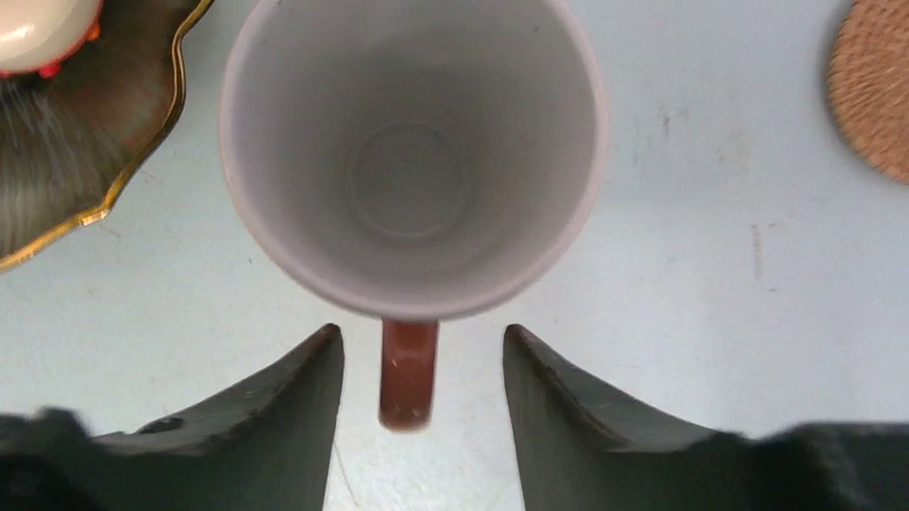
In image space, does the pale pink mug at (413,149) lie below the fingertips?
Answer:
no
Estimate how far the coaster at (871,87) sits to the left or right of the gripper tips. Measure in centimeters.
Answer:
right by 19.7
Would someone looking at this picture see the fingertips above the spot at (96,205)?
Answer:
no
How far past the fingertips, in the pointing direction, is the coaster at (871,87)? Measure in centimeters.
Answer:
12.1
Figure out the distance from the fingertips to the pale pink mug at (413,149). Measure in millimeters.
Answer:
80
